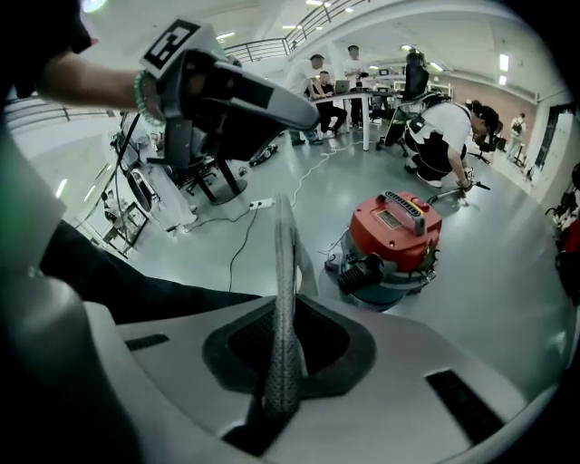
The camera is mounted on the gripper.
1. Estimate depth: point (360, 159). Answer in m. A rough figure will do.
~1.45 m
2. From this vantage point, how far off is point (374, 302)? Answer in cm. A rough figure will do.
~42 cm
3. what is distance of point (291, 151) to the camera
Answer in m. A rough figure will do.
~2.21 m
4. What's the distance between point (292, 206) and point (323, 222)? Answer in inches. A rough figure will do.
~13 in
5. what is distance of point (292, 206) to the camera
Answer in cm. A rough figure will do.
~115 cm
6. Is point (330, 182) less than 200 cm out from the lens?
Yes
